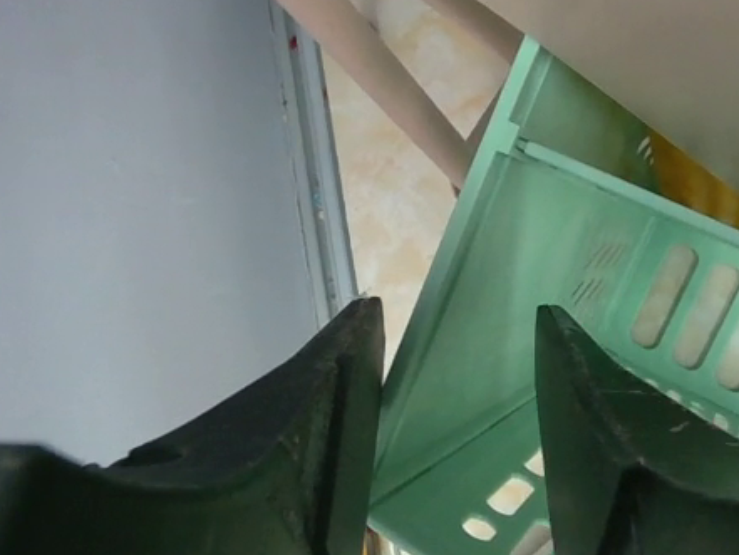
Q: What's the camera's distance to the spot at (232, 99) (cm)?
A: 49.6
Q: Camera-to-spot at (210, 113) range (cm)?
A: 47.6
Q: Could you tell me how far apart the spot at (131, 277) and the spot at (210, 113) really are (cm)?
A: 13.1
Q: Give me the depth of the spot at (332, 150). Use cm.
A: 48.8
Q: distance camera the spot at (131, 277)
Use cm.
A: 40.1
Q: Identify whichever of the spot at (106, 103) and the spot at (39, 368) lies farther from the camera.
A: spot at (106, 103)
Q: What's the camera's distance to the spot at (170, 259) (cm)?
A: 42.7
